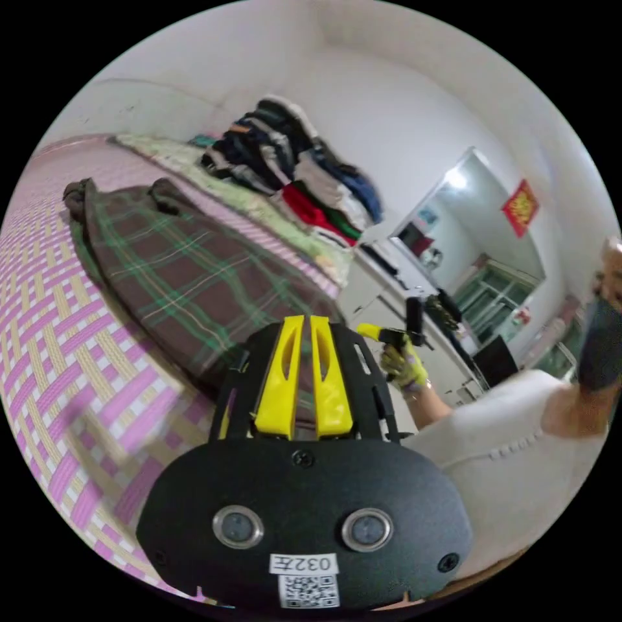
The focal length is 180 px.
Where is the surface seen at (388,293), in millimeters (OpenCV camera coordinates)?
(602, -194, 1412)

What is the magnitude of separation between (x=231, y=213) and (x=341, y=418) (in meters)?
0.62

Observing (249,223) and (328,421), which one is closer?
(328,421)

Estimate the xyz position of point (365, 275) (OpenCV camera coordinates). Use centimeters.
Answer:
(40.3, -33.0, 140.9)

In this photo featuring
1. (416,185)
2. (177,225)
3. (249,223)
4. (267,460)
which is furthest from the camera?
(416,185)

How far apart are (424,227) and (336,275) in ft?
11.31

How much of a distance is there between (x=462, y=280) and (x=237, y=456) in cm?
440.6

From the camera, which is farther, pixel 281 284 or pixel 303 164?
pixel 303 164

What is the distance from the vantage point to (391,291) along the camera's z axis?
4.592 feet

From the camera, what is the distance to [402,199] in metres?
1.40

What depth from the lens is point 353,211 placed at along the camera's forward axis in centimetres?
59.0

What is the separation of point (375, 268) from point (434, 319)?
0.74 meters

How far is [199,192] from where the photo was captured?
0.47 meters

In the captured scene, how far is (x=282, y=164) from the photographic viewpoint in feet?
2.21

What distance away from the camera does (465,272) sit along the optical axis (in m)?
3.00

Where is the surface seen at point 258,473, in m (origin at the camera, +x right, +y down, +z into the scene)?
(-0.017, 0.047, 0.041)

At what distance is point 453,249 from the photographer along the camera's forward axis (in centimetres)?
288.5

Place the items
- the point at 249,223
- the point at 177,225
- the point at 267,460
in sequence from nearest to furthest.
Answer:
1. the point at 267,460
2. the point at 177,225
3. the point at 249,223

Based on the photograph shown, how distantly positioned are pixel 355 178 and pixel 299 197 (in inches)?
8.30

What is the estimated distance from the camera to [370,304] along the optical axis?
1.50 meters

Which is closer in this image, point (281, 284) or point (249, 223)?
point (281, 284)

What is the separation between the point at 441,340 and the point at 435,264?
2.48m

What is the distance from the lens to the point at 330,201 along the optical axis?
1.764 ft
